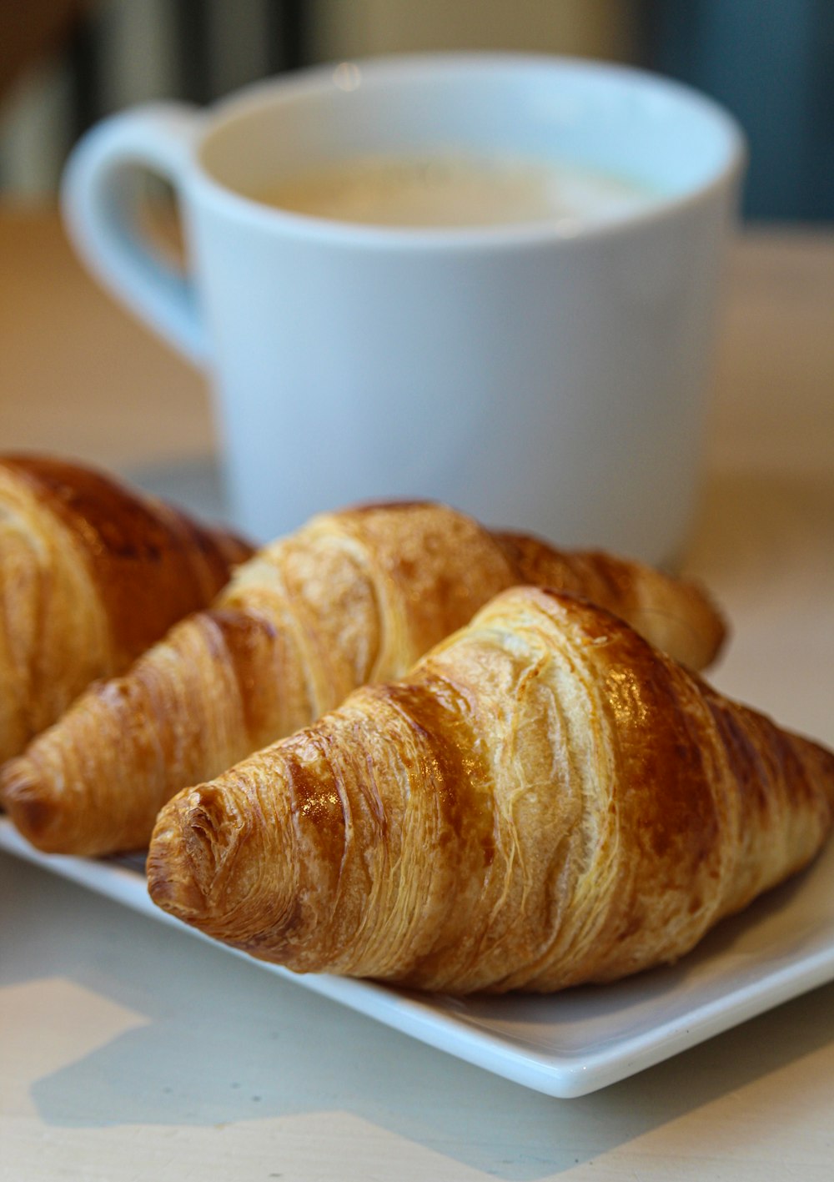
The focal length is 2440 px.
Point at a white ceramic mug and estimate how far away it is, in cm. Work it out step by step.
Position in the image: (436, 305)
Opposite edges: (67, 215), (710, 352)
Span in pixels = sqrt((710 - 67)^2 + (352 - 215)^2) = 657 px
True span: about 11.5 cm
Distance = focal length * true span / span in pixels = 2440 * 11.5 / 657 = 42.7 cm
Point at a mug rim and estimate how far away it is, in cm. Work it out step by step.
Position in the image: (461, 234)
Opposite edges: (192, 158), (745, 149)
Span in pixels = sqrt((745 - 192)^2 + (158 - 149)^2) = 553 px
True span: about 9.8 cm
Distance = focal length * true span / span in pixels = 2440 * 9.8 / 553 = 43.2 cm
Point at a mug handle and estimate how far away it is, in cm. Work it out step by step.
Position in the image: (118, 217)
Opposite edges: (118, 115), (194, 363)
Span in pixels = sqrt((194 - 118)^2 + (363 - 115)^2) = 259 px
True span: about 5.1 cm
Distance = focal length * true span / span in pixels = 2440 * 5.1 / 259 = 48.0 cm
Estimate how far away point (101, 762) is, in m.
0.35
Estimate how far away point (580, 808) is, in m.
0.32
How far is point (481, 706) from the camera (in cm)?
32.8
